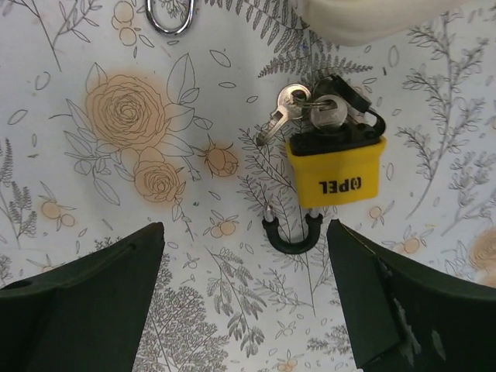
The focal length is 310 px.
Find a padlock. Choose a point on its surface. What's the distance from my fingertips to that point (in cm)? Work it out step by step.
Where the fingertips would meet: pixel (245, 228), depth ≈ 14.9 cm
Padlock: pixel (335, 163), depth ≈ 15.3 cm
Forward = object depth - fingertip depth = 15.3 - 14.9 = 0.4 cm
Right of the fingertips ≈ 4.5 cm
Down from the fingertips ≈ -3.2 cm
Straight-line distance = √(forward² + right² + down²) = √(0.4² + 4.5² + (-3.2)²) = 5.5 cm
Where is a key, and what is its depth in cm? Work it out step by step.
Pixel: (328, 118)
Edge pixels: (310, 112), (347, 112)
Span in pixels = 347 - 310 = 37 px
Physical span ≈ 1.9 cm
Depth = focal length · physical span / span in pixels = 310 · 1.9 / 37 = 15.9 cm
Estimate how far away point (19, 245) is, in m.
0.19
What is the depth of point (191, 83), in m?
0.16
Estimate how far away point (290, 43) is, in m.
0.15
